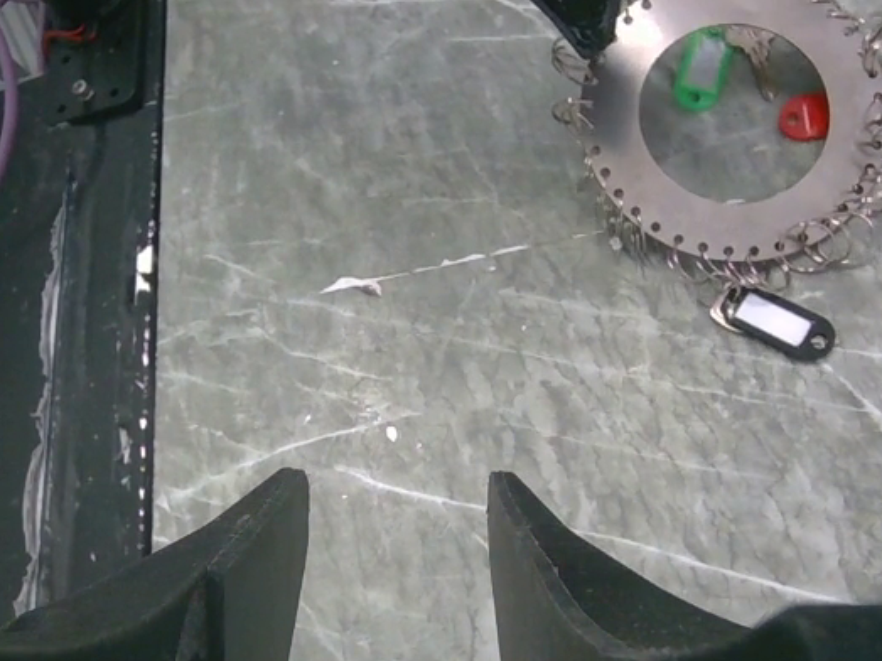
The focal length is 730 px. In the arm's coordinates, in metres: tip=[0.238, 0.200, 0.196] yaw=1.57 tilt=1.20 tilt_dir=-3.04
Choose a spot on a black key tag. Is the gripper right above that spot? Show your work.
Black key tag: at (752, 312)
Where the gripper would land: (523, 568)
Offset right in the image ≈ 0.108 m
Offset up in the image ≈ 0.108 m
Image right, in the arm's axes = (cos(yaw), sin(yaw)) = (cos(1.57), sin(1.57)) = (0.001, 1.000)
Image up, in the arm's axes = (-sin(yaw), cos(yaw)) = (-1.000, 0.001)
Move = offset right * image right + offset up * image up = 0.108 * (0.001, 1.000) + 0.108 * (-1.000, 0.001) = (-0.108, 0.108) m
Goal = tip + move = (0.238, 0.200) + (-0.108, 0.108) = (0.130, 0.308) m
Length of the move = sqrt((-0.108)^2 + 0.108^2) = 0.153 m
Lined up (within 0.02 m)? 0.153 >= 0.02, so no
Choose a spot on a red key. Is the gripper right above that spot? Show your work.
Red key: at (808, 107)
Where the gripper would land: (523, 568)
Offset right in the image ≈ 0.146 m
Offset up in the image ≈ 0.209 m
Image right, in the arm's axes = (cos(yaw), sin(yaw)) = (cos(1.57), sin(1.57)) = (0.001, 1.000)
Image up, in the arm's axes = (-sin(yaw), cos(yaw)) = (-1.000, 0.001)
Move = offset right * image right + offset up * image up = 0.146 * (0.001, 1.000) + 0.209 * (-1.000, 0.001) = (-0.209, 0.146) m
Goal = tip + move = (0.238, 0.200) + (-0.209, 0.146) = (0.029, 0.346) m
Length of the move = sqrt((-0.209)^2 + 0.146^2) = 0.255 m
Lined up (within 0.02 m)? 0.255 >= 0.02, so no
